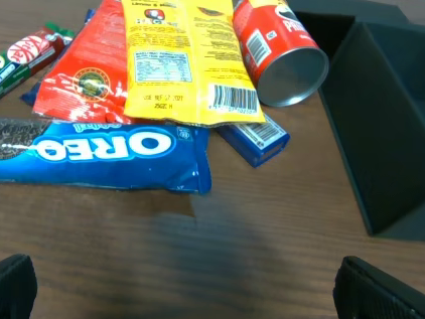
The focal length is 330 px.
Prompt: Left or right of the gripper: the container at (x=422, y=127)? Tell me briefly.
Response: right

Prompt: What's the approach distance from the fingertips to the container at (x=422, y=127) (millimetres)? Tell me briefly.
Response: Approx. 128 mm.

